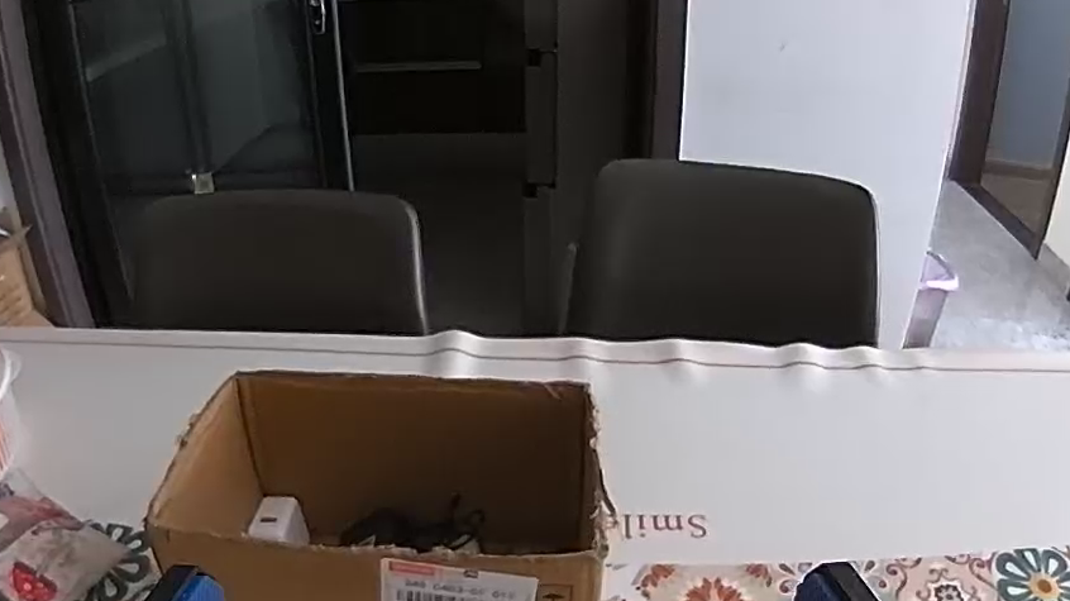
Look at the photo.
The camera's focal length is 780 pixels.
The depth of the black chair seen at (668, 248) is 939 millimeters.
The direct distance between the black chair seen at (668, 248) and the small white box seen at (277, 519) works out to 606 millimeters.
